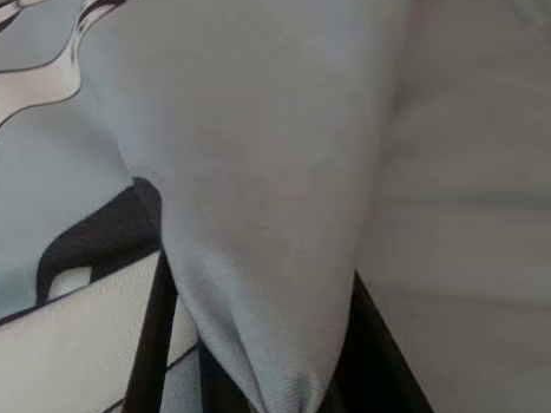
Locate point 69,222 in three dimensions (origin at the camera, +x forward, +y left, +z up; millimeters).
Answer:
(138, 39, -3)

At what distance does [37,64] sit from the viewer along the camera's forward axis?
181 millimetres

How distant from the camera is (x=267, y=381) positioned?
9.1cm

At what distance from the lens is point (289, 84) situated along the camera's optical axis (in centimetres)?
14.7

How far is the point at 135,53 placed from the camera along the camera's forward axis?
0.152m

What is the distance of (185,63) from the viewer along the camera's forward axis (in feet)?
0.489

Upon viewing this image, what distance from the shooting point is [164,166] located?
0.121m

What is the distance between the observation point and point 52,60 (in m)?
0.179

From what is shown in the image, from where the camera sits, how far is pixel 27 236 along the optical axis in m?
0.142

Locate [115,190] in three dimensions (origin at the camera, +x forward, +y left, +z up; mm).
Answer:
(137, 30, 3)

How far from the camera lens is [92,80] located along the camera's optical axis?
0.155 meters

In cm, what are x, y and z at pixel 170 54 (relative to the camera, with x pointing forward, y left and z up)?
(15.1, 2.1, 3.0)
